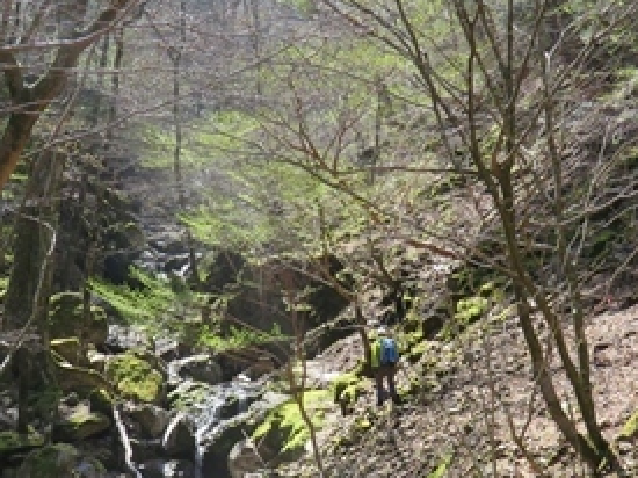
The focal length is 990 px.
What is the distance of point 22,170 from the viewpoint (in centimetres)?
1020

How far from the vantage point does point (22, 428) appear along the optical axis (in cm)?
1235

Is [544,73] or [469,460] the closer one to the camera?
[544,73]

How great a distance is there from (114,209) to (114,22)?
14.8 m

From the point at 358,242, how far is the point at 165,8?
5.13m

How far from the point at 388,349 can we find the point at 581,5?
4.23 metres

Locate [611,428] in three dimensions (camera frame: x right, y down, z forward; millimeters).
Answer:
(2001, 1294, 6675)

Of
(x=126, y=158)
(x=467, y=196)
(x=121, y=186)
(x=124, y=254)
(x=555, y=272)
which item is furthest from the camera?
(x=124, y=254)

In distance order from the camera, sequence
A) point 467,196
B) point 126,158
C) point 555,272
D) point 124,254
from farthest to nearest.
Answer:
point 124,254 → point 126,158 → point 555,272 → point 467,196

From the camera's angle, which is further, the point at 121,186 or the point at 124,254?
the point at 124,254

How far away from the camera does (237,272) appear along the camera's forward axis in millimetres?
13177

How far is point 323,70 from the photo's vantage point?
5.72 metres

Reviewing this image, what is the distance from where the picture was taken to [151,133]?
8.62m

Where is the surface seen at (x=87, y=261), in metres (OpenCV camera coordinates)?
(-3.75, 0.37, 16.20)

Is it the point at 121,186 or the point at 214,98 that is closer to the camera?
the point at 214,98

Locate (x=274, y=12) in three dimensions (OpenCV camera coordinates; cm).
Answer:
(-24, -125, 556)

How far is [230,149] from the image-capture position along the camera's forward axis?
624 centimetres

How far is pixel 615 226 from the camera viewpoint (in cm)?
951

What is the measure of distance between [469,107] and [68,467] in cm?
839

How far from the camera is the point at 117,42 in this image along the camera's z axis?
14.5 ft

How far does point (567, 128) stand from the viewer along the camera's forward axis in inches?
238

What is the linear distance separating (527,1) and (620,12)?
4.91ft

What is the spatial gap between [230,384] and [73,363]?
2.24 meters
